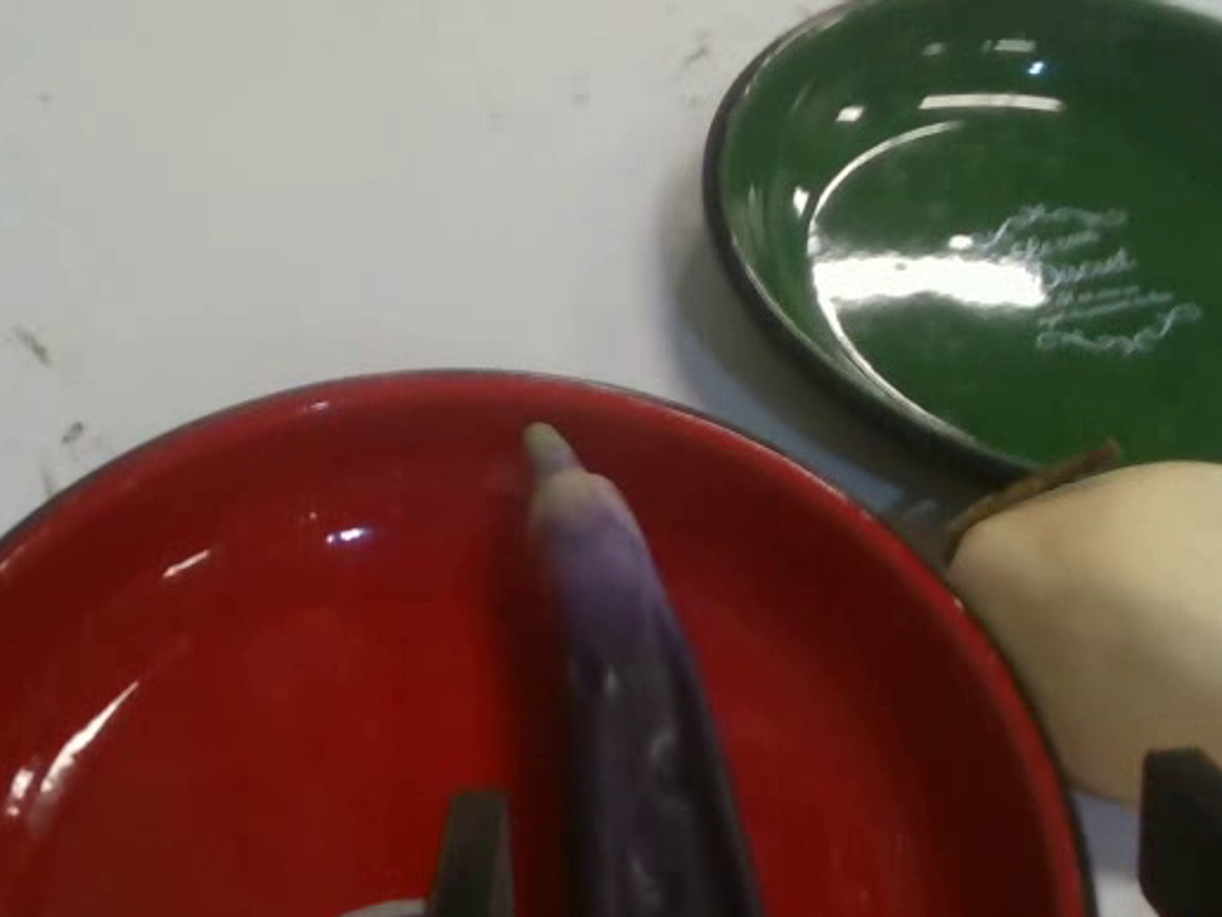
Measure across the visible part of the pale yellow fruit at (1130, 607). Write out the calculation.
Real size ~ 7.4 cm
Edge pixels: (1130, 467), (1130, 806)
Size in the image = 806 - 467 = 339 px
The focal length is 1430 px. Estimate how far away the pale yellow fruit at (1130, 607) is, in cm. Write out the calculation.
Distance = focal length * real size / size in the image = 1430 * 7.4 / 339 = 31.2 cm
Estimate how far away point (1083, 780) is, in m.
0.320
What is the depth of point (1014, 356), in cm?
41.3
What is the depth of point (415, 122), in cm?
46.2
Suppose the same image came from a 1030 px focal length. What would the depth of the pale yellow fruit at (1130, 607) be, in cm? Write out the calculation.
Distance = focal length * real size / size in the image = 1030 * 7.4 / 339 = 22.5 cm
